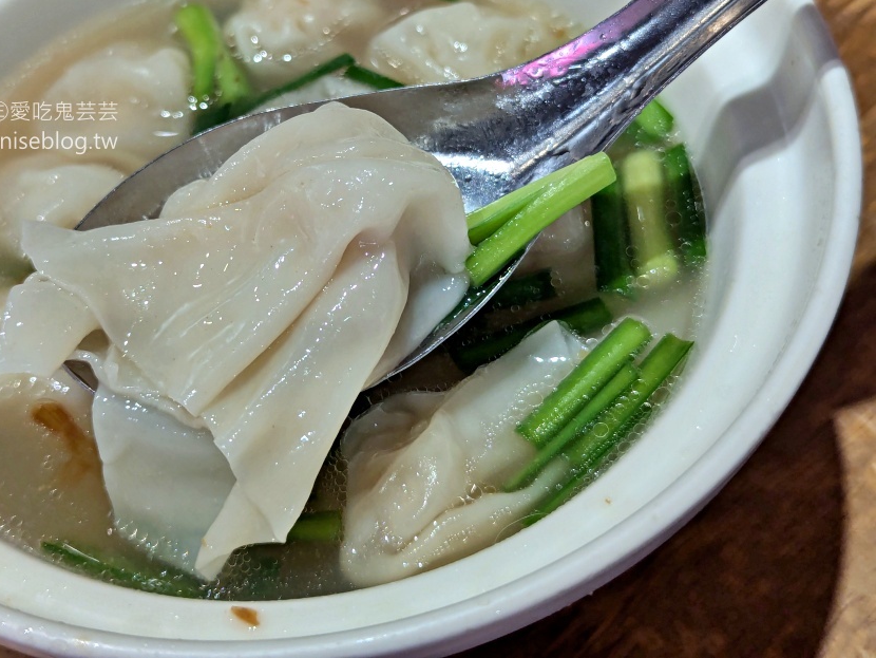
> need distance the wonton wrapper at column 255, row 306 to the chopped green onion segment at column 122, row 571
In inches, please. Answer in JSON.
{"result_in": 1.9}
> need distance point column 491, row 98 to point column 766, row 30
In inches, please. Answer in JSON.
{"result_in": 1.9}
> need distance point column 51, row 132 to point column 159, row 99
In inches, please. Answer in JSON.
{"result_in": 0.9}
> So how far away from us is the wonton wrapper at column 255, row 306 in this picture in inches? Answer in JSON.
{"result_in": 7.0}
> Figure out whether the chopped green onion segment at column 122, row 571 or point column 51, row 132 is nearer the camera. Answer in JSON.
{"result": "chopped green onion segment at column 122, row 571"}
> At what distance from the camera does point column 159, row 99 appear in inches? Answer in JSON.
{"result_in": 9.6}
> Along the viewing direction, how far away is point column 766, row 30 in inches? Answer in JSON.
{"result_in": 7.9}
